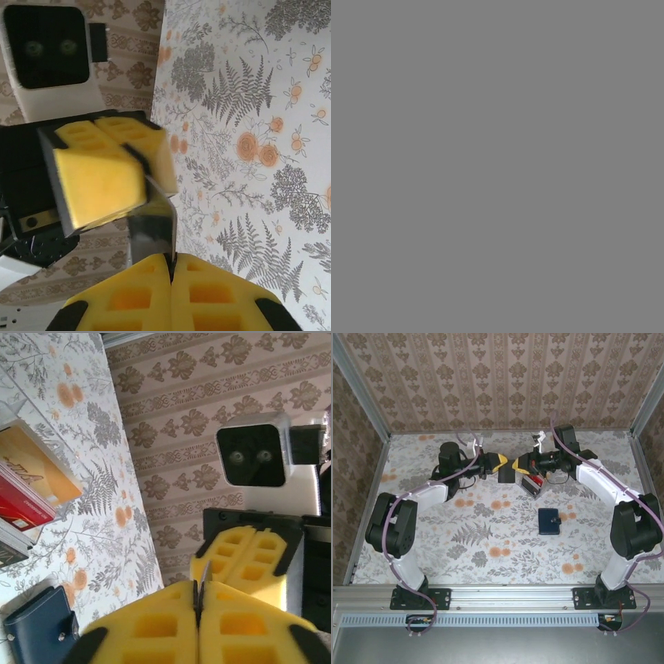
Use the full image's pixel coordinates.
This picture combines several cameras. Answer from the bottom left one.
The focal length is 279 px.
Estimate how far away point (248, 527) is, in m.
0.164
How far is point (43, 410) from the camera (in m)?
0.385
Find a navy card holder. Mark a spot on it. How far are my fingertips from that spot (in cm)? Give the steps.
Where the fingertips would meet: pixel (197, 594), depth ≈ 9.4 cm
Navy card holder: pixel (40, 633), depth ≈ 28.7 cm
Ahead = object depth - fingertip depth = 28.7 - 9.4 = 19.3 cm
Right of the fingertips ≈ -16.0 cm
Down from the fingertips ≈ 11.2 cm
Straight-line distance = sqrt(ahead^2 + right^2 + down^2) = sqrt(19.3^2 + (-16.0)^2 + 11.2^2) = 27.5 cm
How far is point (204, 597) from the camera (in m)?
0.076
